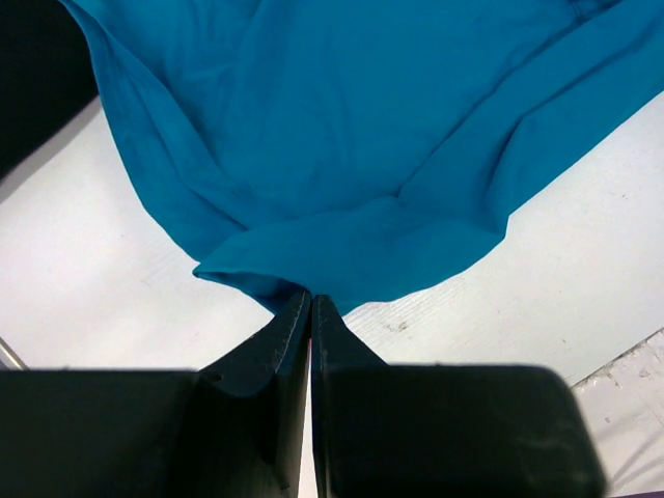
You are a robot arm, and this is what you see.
Measured from the camera, is the surface at [462, 284] farther than the surface at [104, 62]?
Options: Yes | No
Yes

Measured from the camera, is the surface at [571, 300] farther than the surface at [599, 31]?
Options: No | Yes
Yes

How far apart, point to point, are the surface at [104, 62] and the surface at [462, 284]?
Options: 18.0 cm | 9.9 cm | 59.0 cm | 32.6 cm
32.6 cm

How far does the camera sit from the surface at [365, 172]?
Options: 32.4 cm | 61.2 cm | 115.6 cm | 218.4 cm
32.4 cm

Please compute the straight-line distance between the surface at [365, 172] and the surface at [599, 31].
Options: 18.9 cm | 4.4 cm | 9.1 cm
18.9 cm

i need the depth for the surface at [385, 221]
Options: 31.3 cm | 54.8 cm
31.3 cm

What's the camera depth reading for the surface at [628, 369]?
Options: 35.6 cm | 51.4 cm
35.6 cm

